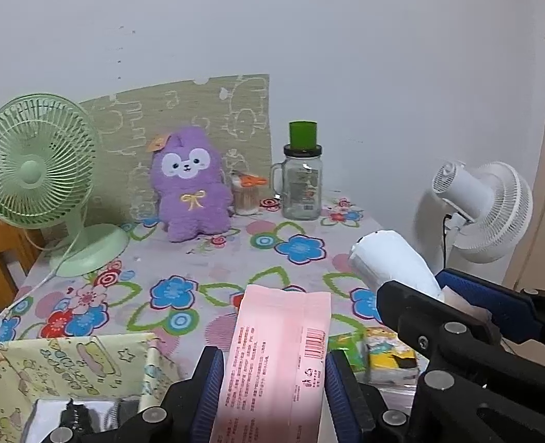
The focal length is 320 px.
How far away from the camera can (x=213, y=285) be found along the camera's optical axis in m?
0.45

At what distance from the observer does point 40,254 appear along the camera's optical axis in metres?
0.57

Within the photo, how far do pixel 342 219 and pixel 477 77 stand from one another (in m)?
0.67

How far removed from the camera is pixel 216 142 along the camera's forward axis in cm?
66.2

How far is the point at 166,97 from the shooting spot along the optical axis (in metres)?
0.59

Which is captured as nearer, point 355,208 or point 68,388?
point 68,388

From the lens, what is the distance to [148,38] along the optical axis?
527 mm

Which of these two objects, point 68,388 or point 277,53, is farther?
point 277,53

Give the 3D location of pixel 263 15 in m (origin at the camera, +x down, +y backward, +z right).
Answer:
(-0.438, -0.567, -0.018)

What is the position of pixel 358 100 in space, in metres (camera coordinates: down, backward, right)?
(-0.294, -0.704, 0.201)

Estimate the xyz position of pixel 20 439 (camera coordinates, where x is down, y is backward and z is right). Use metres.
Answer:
(0.207, -0.189, -0.264)

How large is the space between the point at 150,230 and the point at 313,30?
1.818 ft

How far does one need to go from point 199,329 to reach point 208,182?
0.29 metres

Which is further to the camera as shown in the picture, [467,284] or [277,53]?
[277,53]

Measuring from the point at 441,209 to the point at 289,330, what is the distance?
961 mm

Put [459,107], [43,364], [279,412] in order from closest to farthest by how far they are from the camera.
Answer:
[279,412] → [43,364] → [459,107]

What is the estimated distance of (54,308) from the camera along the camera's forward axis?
0.41 meters

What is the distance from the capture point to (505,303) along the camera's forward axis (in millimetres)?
96

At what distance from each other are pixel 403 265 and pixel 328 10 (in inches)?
26.81

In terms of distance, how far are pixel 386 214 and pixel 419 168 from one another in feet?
0.55

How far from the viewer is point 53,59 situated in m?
0.47

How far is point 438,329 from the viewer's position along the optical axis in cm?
8.6

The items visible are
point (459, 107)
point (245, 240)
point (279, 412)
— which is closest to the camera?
point (279, 412)
